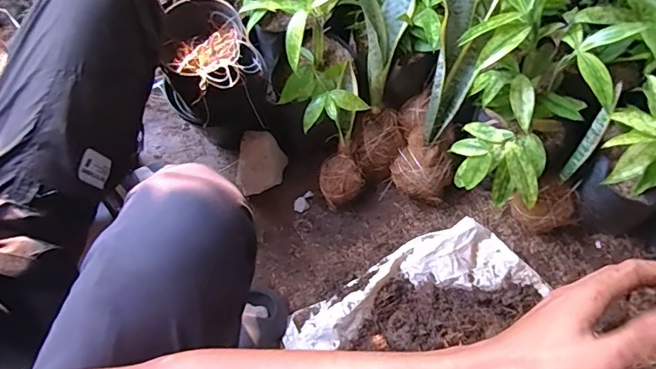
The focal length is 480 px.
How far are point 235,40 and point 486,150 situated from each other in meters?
0.382

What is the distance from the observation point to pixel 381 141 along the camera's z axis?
0.817 m

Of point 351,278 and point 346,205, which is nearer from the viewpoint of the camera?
point 351,278

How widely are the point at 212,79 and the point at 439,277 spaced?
0.456 meters

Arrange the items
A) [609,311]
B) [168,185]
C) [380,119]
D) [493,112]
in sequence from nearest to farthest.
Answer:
[609,311]
[168,185]
[493,112]
[380,119]

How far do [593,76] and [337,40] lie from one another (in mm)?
412

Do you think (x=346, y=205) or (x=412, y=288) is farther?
(x=346, y=205)

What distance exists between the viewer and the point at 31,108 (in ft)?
1.802

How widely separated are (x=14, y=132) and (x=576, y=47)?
72.2 cm

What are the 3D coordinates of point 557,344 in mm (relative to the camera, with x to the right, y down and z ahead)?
(146, 102, 305)

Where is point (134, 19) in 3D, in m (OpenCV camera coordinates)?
(-0.244, -0.209, 0.603)

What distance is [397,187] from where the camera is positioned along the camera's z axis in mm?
837

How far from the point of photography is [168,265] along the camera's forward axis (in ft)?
1.242

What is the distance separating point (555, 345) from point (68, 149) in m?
0.530

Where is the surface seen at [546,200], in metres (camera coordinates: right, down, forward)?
(0.350, 0.026, 0.765)

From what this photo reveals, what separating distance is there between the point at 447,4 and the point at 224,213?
1.598ft

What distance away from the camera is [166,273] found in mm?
378

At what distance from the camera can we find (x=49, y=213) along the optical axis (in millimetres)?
551

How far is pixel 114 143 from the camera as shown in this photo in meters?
0.638

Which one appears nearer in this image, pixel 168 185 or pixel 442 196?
pixel 168 185

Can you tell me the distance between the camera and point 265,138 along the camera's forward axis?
845mm

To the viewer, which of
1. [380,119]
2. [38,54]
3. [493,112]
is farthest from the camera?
[380,119]

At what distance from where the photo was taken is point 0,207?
53.8 centimetres
